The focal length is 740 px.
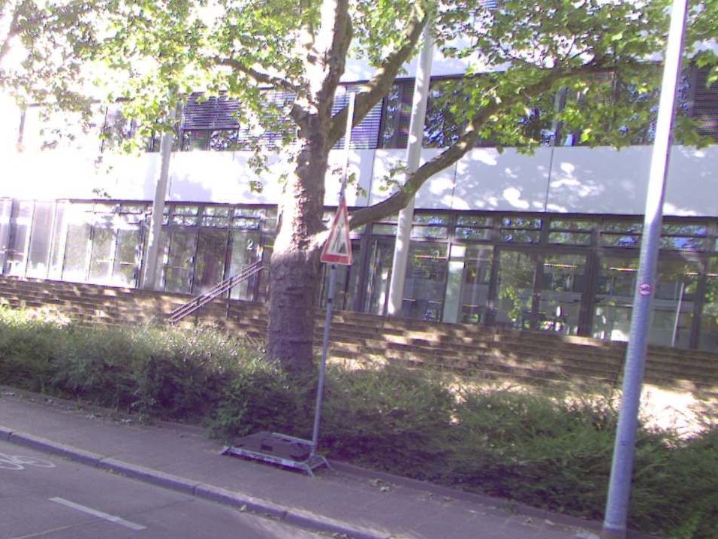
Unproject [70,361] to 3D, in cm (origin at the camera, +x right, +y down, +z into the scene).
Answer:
(-421, 127, 1030)

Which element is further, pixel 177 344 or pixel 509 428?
pixel 177 344

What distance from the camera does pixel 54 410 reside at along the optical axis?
983 cm

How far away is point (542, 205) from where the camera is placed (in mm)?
21044

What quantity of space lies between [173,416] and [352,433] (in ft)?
8.67

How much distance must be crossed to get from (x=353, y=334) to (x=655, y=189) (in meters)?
10.2

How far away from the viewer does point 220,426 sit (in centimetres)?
910

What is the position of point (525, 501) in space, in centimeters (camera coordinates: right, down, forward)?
(169, 231, 792)

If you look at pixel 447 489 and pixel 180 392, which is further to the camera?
pixel 180 392

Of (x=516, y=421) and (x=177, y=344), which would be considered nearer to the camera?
(x=516, y=421)

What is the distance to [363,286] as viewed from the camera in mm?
22822

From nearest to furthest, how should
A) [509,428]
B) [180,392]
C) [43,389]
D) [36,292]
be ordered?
[509,428] → [180,392] → [43,389] → [36,292]

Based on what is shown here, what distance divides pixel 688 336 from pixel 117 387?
14858mm

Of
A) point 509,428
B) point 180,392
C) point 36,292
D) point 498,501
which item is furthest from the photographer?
point 36,292

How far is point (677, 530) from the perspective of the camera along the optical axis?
7.45 metres

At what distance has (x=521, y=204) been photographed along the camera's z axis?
69.6 ft

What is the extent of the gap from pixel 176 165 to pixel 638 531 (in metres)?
21.3

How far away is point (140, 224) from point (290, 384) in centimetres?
1870

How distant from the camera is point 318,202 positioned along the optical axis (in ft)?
32.8

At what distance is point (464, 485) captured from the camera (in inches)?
323

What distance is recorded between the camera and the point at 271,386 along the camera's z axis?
9183 mm

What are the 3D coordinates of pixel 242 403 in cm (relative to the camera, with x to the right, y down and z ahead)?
(-146, 161, 913)

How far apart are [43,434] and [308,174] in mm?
4589
